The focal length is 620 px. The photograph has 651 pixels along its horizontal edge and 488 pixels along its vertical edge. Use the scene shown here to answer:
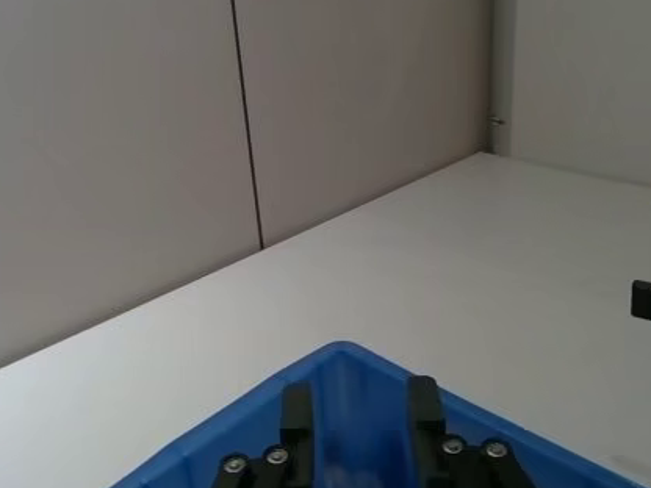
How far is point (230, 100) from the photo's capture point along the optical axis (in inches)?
23.30

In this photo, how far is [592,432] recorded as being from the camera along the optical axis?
16.23 inches

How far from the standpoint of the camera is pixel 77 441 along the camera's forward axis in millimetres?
423

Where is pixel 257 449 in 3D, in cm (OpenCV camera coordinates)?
(-3.8, 11.3, 34.9)

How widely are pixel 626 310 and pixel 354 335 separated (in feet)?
0.78

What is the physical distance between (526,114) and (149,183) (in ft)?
1.76

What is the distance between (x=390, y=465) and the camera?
0.38 m

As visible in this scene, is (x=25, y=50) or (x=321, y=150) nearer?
(x=25, y=50)

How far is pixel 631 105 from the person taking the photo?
742 mm

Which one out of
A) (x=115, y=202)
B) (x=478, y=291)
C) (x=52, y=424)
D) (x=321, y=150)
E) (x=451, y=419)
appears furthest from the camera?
(x=321, y=150)

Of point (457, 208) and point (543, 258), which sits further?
point (457, 208)

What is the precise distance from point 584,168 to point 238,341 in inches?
21.33

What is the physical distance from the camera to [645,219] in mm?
690

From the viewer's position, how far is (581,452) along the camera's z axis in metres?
0.40

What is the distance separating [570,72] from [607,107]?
0.212 feet

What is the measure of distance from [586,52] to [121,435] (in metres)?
0.68

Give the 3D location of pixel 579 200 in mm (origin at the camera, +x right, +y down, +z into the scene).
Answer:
(310, -53, 748)

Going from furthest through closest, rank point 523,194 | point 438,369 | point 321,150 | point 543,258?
point 523,194, point 321,150, point 543,258, point 438,369

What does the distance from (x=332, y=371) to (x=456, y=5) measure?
584mm

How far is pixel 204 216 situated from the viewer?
2.001 feet

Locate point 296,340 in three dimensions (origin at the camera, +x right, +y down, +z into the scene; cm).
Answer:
(-2.4, 7.9, 51.7)

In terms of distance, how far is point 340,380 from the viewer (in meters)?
0.39

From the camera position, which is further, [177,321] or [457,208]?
[457,208]
